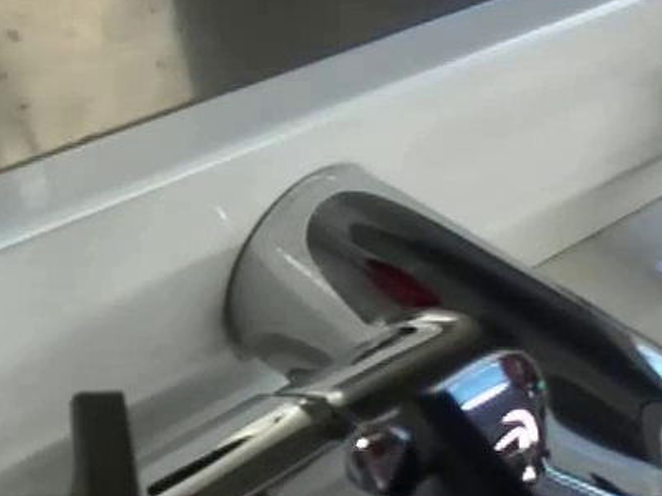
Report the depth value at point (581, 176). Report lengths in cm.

Around 40.0 centimetres.

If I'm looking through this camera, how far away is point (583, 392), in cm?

Around 25.6 centimetres.

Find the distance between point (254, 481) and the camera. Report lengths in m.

Around 0.220 metres.

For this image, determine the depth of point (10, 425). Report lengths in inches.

Around 9.9 inches.

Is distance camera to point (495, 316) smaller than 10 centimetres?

No.

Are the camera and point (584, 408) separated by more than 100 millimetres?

Yes.

